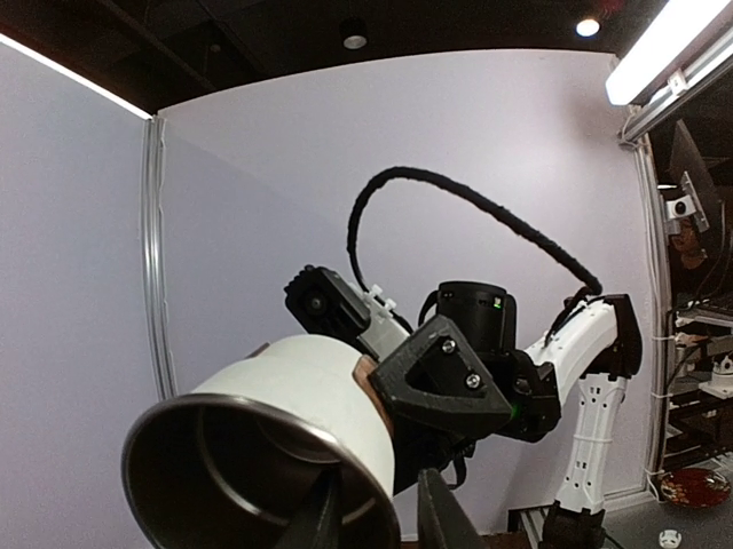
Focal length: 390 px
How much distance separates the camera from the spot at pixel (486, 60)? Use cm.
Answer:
65.5
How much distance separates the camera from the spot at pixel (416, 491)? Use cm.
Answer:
67.5
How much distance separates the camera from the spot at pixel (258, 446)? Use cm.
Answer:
13.8
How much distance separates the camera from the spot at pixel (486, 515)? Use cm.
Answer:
66.0
